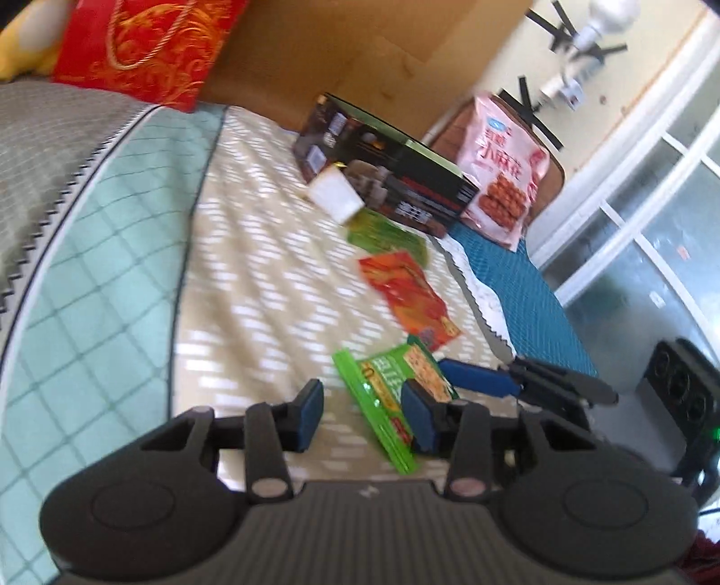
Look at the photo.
Operator: Is the spot at (334, 59) nearer the camera than the spot at (564, 304), or is it the reverse?
Robot: the spot at (334, 59)
Operator: Between the spot at (564, 304) and the spot at (334, 59), how far is it?
Robot: approx. 0.671 metres
Operator: The spot at (521, 384) is how far from the camera?
Robot: approx. 0.206 metres
Operator: Does the spot at (598, 224) or the spot at (200, 69) sit farther from the camera?
Robot: the spot at (598, 224)
